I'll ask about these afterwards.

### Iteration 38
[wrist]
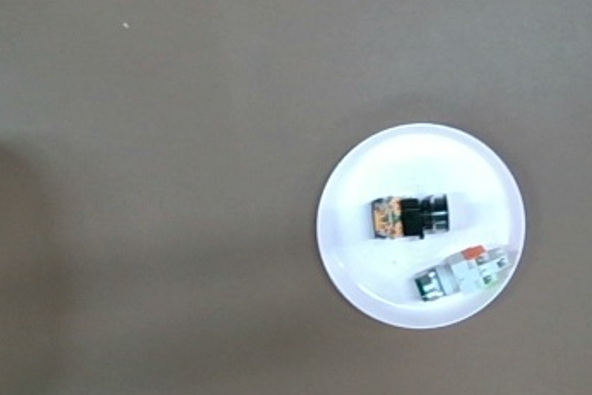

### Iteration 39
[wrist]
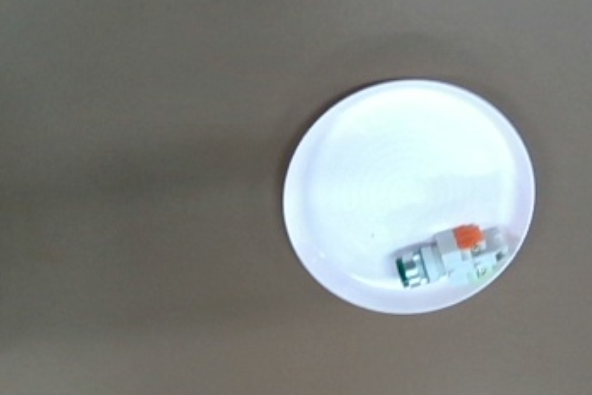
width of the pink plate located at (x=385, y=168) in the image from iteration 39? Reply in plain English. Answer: That'd be about 18.7 centimeters.
